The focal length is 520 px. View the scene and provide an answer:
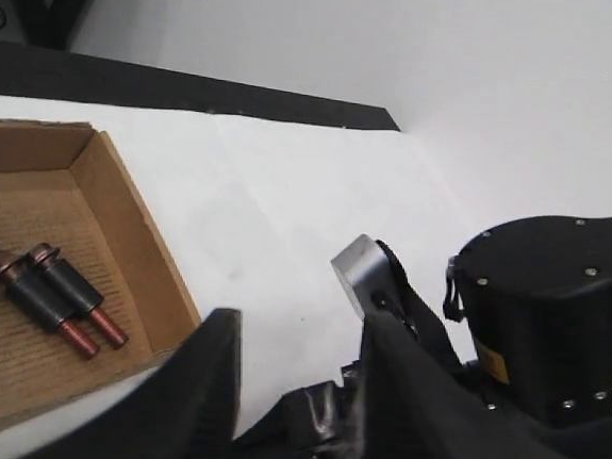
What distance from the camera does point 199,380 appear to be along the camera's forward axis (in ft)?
0.288

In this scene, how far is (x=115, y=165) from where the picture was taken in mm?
338

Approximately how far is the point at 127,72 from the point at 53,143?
0.510ft

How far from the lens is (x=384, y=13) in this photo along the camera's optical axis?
0.797 metres

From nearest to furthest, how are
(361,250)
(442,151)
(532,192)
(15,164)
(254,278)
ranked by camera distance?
1. (361,250)
2. (15,164)
3. (254,278)
4. (532,192)
5. (442,151)

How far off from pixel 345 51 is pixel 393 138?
0.638ft

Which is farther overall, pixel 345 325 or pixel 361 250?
pixel 345 325

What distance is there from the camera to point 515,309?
0.202 metres

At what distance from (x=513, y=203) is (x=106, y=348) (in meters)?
0.577

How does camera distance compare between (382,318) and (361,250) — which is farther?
(361,250)

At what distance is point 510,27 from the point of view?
68.3 centimetres

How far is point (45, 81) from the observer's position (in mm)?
398

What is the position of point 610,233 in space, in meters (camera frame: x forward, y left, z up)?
(0.210, -0.118, -0.001)

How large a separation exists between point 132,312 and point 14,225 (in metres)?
0.087

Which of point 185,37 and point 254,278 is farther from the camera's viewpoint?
point 185,37

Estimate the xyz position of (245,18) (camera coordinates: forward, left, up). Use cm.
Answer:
(98.9, 11.6, 40.2)

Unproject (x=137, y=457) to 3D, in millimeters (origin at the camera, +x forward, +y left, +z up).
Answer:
(64, 20, -27)

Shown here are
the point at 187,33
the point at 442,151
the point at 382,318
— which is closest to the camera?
the point at 382,318

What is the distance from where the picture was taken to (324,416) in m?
0.215

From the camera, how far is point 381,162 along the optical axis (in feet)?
2.285

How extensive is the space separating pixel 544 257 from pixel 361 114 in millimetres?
564

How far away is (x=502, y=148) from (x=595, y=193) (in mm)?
126

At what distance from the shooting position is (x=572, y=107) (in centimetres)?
65.1
